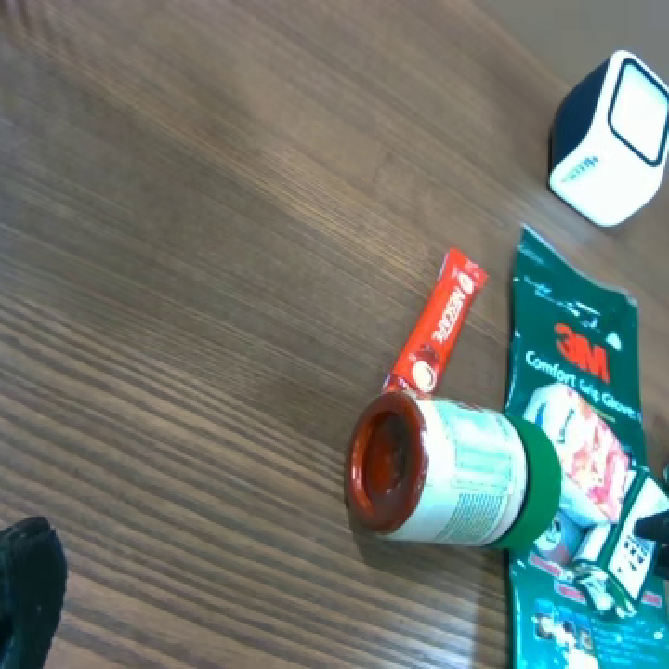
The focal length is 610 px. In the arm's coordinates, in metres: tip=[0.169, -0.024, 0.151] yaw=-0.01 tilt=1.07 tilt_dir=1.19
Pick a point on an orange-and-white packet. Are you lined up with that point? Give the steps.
Orange-and-white packet: at (422, 359)
Spot straight below the gripper: (116, 610)
Offset right in the picture: about 0.137 m
Offset up in the picture: about 0.137 m
Picture right, in the arm's axes = (cos(yaw), sin(yaw)) = (cos(-0.01), sin(-0.01)) = (1.000, -0.010)
Picture up, in the arm's axes = (-sin(yaw), cos(yaw)) = (0.010, 1.000)
Move = offset right * picture right + offset up * picture up = 0.137 * (1.000, -0.010) + 0.137 * (0.010, 1.000) = (0.138, 0.136) m
Target = tip + move = (0.169, -0.024) + (0.138, 0.136) = (0.307, 0.112) m
Length of the move = sqrt(0.138^2 + 0.136^2) = 0.194 m
Lined up (within 0.02 m)? 0.194 >= 0.02, so no
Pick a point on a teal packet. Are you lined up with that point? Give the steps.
Teal packet: at (588, 591)
Spot straight below the gripper: (116, 610)
Offset right in the picture: about 0.253 m
Offset up in the picture: about 0.022 m
Picture right, in the arm's axes = (cos(yaw), sin(yaw)) = (cos(-0.01), sin(-0.01)) = (1.000, -0.010)
Picture up, in the arm's axes = (-sin(yaw), cos(yaw)) = (0.010, 1.000)
Move = offset right * picture right + offset up * picture up = 0.253 * (1.000, -0.010) + 0.022 * (0.010, 1.000) = (0.253, 0.019) m
Target = tip + move = (0.169, -0.024) + (0.253, 0.019) = (0.422, -0.005) m
Length of the move = sqrt(0.253^2 + 0.019^2) = 0.254 m
Lined up (within 0.02 m)? 0.254 >= 0.02, so no
